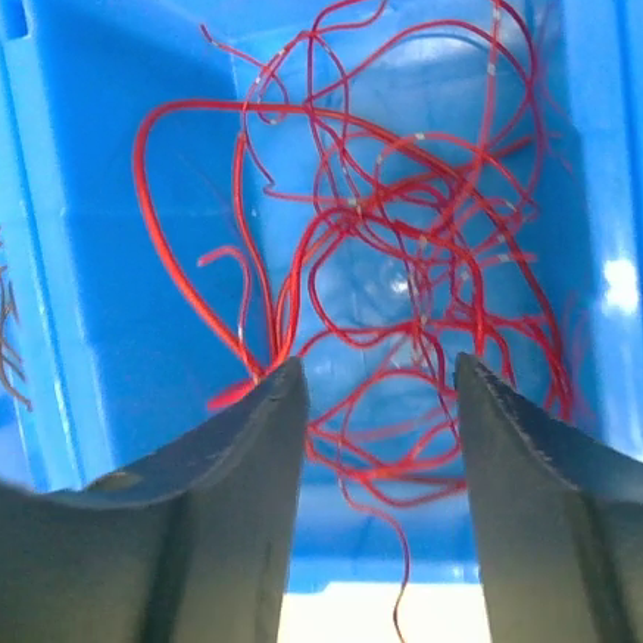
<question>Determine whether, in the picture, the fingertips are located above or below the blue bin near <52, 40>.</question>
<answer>below</answer>
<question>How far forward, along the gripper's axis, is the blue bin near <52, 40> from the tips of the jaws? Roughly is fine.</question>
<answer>~3 in</answer>
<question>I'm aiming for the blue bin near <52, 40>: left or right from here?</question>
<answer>left</answer>
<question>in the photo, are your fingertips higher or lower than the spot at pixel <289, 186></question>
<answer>lower</answer>
